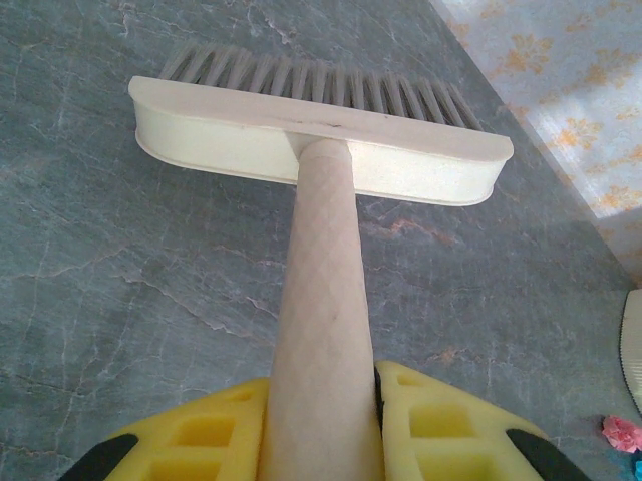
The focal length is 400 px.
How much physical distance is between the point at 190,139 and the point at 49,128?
0.083 meters

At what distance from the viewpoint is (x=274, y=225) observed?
0.244 m

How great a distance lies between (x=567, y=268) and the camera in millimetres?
504

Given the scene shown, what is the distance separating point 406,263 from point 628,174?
45.7 centimetres

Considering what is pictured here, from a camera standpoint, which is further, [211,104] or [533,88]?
[533,88]

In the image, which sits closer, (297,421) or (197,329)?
(297,421)

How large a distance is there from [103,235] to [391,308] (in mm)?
196

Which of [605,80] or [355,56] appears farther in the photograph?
[605,80]

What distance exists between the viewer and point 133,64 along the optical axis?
21.1cm

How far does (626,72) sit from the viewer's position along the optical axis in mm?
453

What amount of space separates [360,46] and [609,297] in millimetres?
526

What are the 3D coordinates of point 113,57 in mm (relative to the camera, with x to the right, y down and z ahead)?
(-106, -96, 205)

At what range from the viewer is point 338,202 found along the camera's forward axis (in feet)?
0.383

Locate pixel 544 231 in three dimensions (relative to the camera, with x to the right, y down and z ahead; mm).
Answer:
(282, -12, 484)

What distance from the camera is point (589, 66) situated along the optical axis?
1.512 feet

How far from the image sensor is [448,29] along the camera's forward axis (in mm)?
443

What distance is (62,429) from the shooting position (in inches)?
6.30

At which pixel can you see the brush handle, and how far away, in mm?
[323,291], 91 mm
